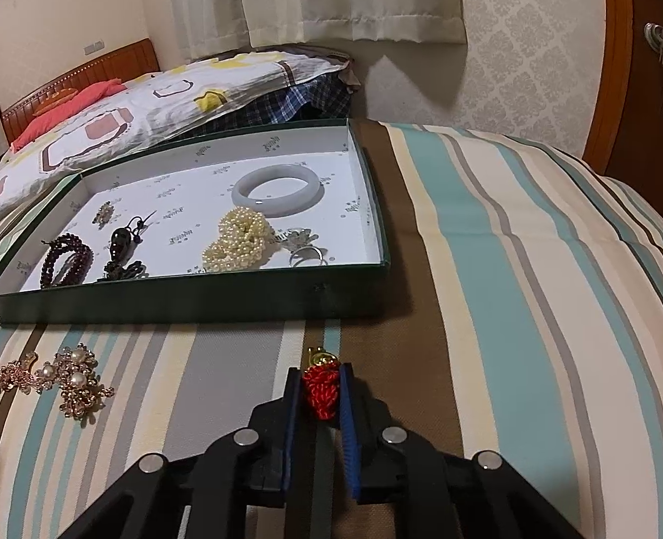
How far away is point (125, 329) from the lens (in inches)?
5.89

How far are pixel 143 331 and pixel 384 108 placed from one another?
950 millimetres

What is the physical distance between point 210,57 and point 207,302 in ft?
5.25

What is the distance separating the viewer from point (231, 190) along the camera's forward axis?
0.25 metres

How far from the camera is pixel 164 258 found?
0.633 feet

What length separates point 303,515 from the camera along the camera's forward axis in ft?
0.28

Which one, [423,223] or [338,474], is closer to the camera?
[338,474]

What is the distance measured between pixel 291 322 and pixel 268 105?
32.11 inches

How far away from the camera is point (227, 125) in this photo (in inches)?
28.89

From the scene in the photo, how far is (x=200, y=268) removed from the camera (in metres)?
0.18

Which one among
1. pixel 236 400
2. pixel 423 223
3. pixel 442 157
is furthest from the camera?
pixel 442 157

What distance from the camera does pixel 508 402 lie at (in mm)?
111

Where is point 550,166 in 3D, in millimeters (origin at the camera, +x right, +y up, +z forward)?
(262, 130, 290)

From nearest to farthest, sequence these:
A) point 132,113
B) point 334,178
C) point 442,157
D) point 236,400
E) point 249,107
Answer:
point 236,400
point 334,178
point 442,157
point 132,113
point 249,107

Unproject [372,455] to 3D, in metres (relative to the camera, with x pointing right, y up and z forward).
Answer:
(0.011, -0.045, 0.066)

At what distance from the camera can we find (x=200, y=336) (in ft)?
0.48

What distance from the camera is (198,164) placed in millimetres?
298

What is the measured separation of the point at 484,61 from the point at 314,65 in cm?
48.4

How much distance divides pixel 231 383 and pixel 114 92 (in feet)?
7.53

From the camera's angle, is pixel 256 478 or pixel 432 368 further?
pixel 432 368

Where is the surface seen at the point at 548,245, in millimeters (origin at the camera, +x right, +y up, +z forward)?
(160, 22, 189)

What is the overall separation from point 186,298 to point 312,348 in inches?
2.57

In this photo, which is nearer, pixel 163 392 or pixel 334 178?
pixel 163 392
